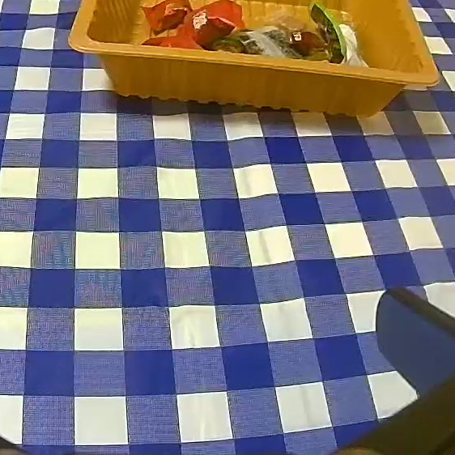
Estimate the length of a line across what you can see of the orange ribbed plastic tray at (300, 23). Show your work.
Physical size ≈ 27.3 cm
Edge pixels: (82, 4), (422, 34)
Apparent size = sqrt((422 - 82)^2 + (34 - 4)^2) = 341 px
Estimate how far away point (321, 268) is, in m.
0.374
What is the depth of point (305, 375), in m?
0.320
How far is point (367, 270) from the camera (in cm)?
37.4
